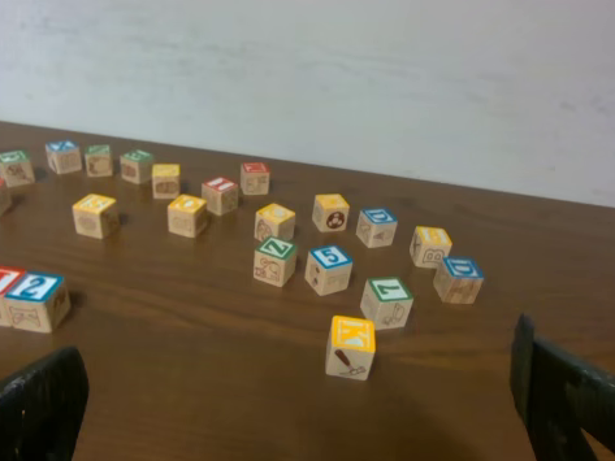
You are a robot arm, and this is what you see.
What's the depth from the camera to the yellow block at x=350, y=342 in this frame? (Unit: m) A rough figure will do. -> 0.29 m
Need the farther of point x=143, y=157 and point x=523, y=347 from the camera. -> point x=143, y=157
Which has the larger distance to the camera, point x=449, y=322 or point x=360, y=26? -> point x=360, y=26
